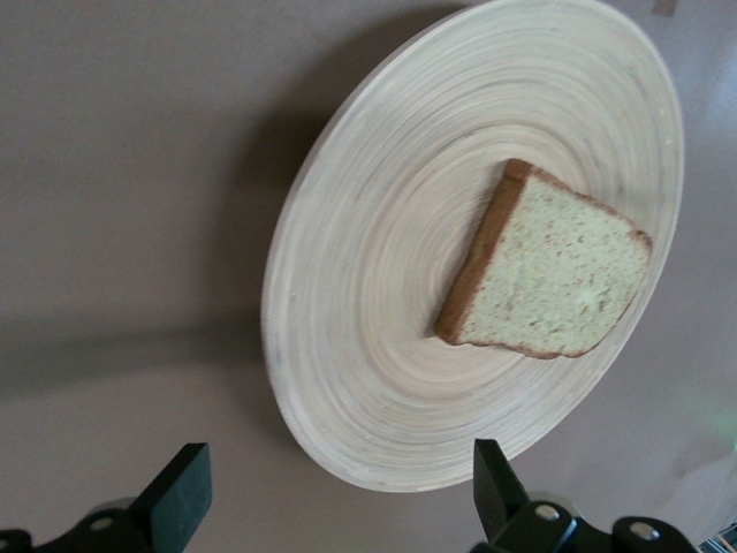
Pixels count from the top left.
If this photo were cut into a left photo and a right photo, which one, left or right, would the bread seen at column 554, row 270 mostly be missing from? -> left
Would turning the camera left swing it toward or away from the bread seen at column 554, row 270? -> away from
